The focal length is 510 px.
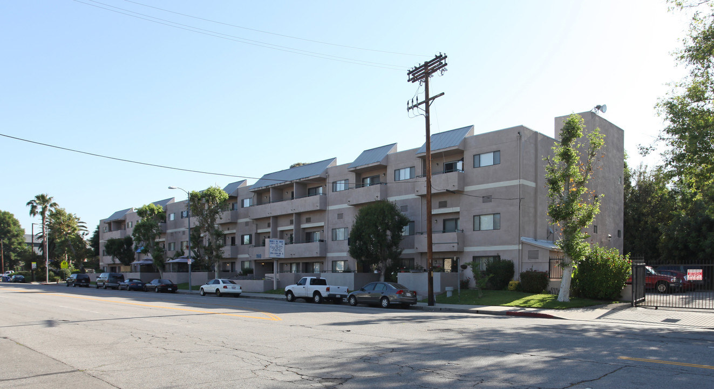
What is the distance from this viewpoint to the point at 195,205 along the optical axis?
5016 centimetres

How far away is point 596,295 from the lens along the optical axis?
2539 cm

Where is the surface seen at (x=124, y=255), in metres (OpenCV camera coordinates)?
(-31.85, 8.41, 69.56)

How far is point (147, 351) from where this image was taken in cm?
1085

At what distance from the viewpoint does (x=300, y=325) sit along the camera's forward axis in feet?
51.2

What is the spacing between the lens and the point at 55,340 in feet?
42.6

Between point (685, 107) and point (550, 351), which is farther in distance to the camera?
point (685, 107)

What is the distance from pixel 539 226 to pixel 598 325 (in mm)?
16931

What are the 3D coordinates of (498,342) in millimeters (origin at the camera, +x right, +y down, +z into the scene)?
(3283, 3427, 11727)

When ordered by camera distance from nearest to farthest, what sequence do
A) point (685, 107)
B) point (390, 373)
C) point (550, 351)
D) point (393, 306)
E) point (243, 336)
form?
1. point (390, 373)
2. point (550, 351)
3. point (243, 336)
4. point (685, 107)
5. point (393, 306)

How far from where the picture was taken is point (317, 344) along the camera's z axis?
11602mm

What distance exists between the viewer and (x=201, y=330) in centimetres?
1438

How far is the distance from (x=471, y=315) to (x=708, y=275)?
21.6m

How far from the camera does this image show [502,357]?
9766 millimetres

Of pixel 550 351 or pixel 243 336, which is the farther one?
pixel 243 336

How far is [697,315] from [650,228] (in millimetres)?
30814

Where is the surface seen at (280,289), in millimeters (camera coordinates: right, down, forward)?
(-6141, 7687, 40906)

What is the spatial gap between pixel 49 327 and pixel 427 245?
16831 millimetres

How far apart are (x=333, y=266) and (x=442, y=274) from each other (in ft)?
46.1

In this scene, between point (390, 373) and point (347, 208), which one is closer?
point (390, 373)

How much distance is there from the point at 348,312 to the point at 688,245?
32.9m

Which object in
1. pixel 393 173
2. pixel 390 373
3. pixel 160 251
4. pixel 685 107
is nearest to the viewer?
pixel 390 373

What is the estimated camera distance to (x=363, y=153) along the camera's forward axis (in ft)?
141
